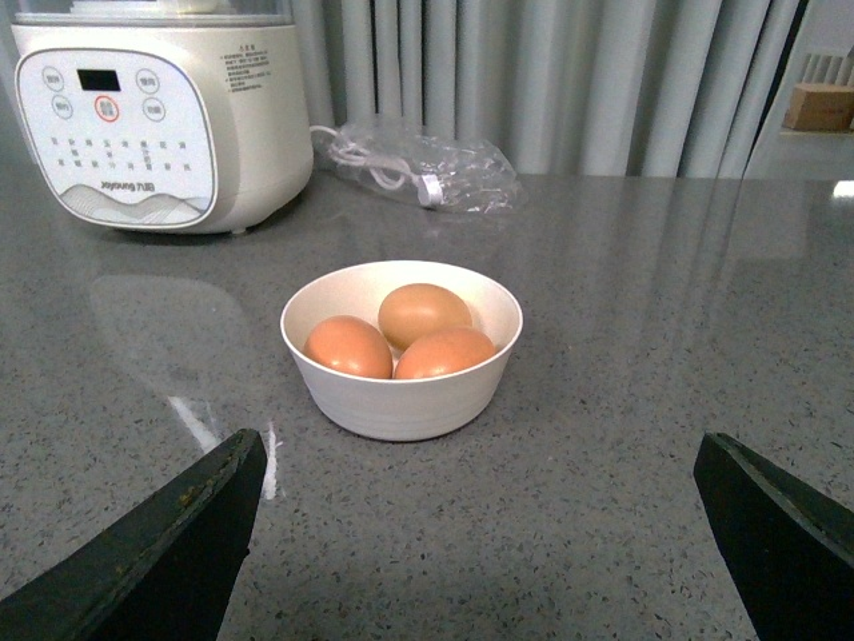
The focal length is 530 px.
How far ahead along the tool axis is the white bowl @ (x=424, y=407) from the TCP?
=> Approximately 10.5cm.
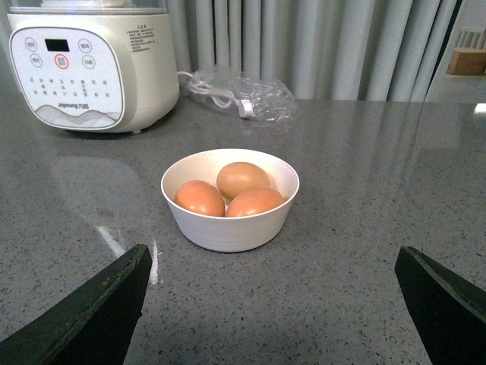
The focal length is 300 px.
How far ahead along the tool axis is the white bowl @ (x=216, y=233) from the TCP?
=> Approximately 10.3cm.
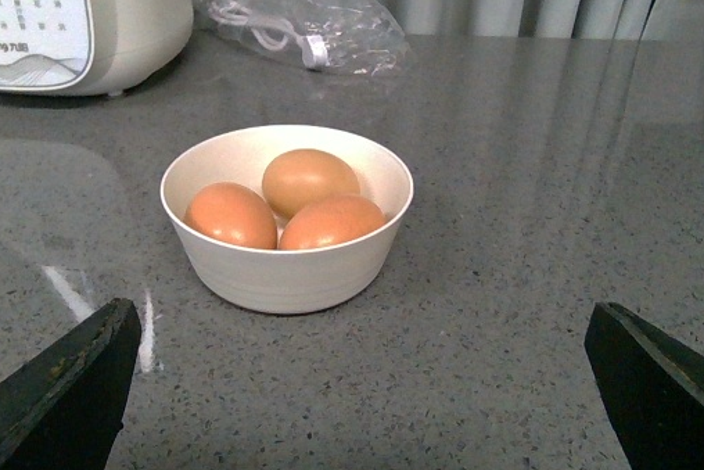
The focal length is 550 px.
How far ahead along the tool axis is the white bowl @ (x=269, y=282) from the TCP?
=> Approximately 10.3cm.
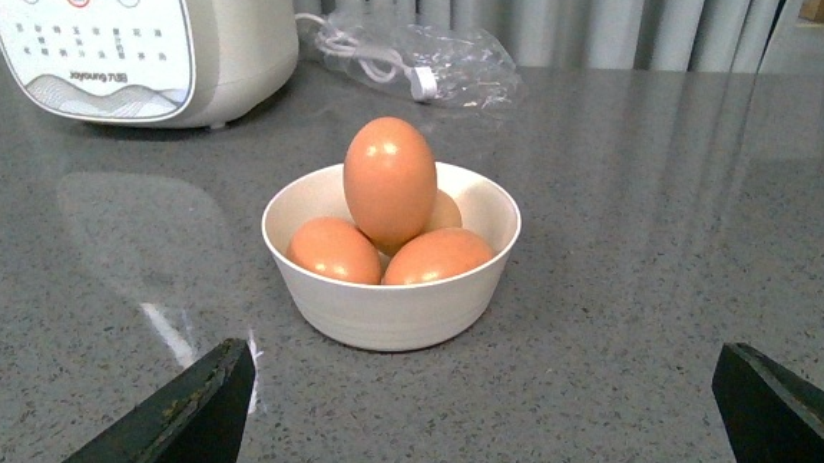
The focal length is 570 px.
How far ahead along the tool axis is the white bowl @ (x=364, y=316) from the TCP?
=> Approximately 10.6cm.
